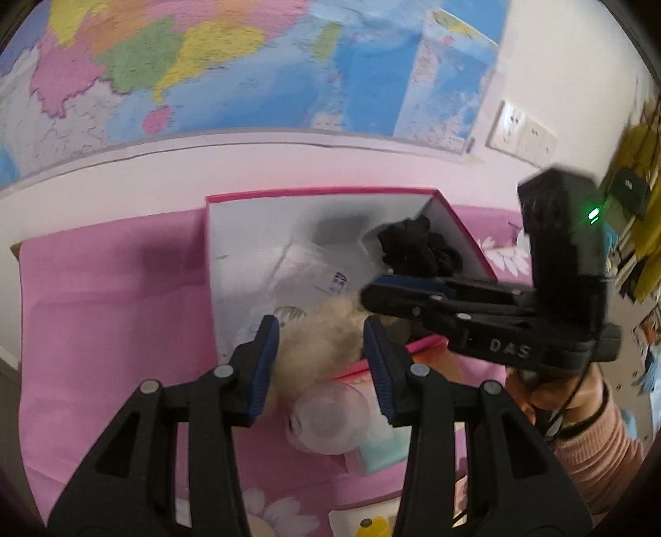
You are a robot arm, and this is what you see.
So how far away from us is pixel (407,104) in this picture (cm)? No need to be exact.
25

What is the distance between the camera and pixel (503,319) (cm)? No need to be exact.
9

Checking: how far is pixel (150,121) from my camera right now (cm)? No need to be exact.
19

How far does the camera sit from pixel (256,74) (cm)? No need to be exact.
19

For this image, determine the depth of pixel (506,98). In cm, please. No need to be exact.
25

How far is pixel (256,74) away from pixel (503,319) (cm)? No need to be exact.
27

